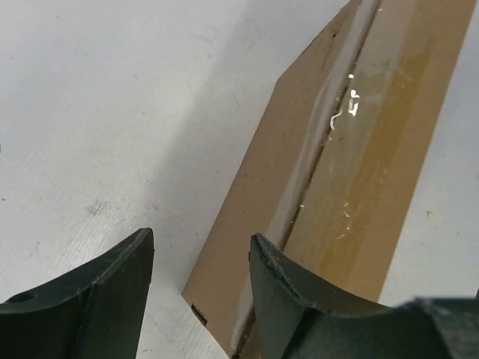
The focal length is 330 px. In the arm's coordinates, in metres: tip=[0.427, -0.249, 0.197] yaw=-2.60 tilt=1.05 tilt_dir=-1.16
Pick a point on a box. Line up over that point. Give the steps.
Box: pixel (326, 179)
Where the gripper would land: (168, 245)
Error right in the image ≈ 0.062 m
Error up in the image ≈ 0.030 m
Image right, in the arm's axes = (cos(yaw), sin(yaw)) = (cos(-2.60), sin(-2.60)) = (-0.857, -0.516)
Image up, in the arm's axes = (-sin(yaw), cos(yaw)) = (0.516, -0.857)
Move = error right × image right + error up × image up = 0.062 × (-0.857, -0.516) + 0.030 × (0.516, -0.857) = (-0.038, -0.058) m
New position = tip + move = (0.427, -0.249) + (-0.038, -0.058) = (0.389, -0.307) m
Distance to move = √((-0.038)² + (-0.058)²) = 0.069 m
Lined up already (within 0.02 m)? 0.069 ≥ 0.02, so no
